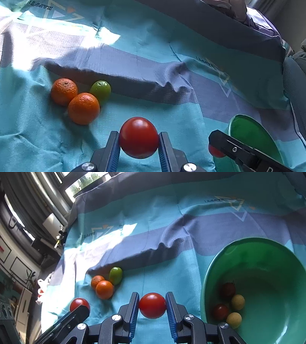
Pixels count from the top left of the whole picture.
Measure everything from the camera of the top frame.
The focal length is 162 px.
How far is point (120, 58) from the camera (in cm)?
35.6
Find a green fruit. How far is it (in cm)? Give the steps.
Pixel: (100, 90)
Edges: (93, 83), (108, 98)
Span in pixels = sqrt((108 - 93)^2 + (98 - 83)^2) = 21 px
Physical span ≈ 3.3 cm
Distance = focal length * physical span / span in pixels = 162 * 3.3 / 21 = 25.5 cm
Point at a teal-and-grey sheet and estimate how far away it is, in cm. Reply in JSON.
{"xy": [8, 147], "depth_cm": 12.7}
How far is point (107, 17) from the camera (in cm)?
45.2
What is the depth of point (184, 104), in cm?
31.0
